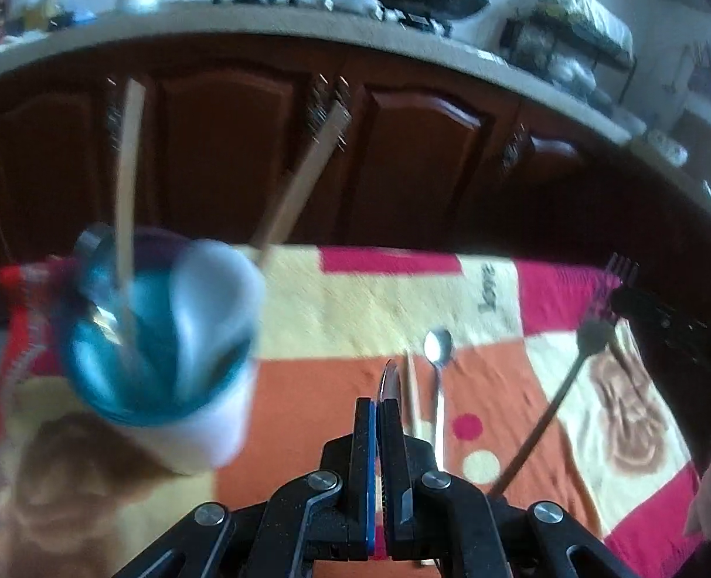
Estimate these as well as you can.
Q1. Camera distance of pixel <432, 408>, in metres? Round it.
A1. 0.31m

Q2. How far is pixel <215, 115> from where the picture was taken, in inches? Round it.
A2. 23in

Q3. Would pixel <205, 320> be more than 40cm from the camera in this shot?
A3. no

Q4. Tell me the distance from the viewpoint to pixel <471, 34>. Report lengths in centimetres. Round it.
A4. 100cm

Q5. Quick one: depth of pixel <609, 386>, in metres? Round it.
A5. 0.38m

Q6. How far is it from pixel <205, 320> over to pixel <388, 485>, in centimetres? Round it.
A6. 15cm

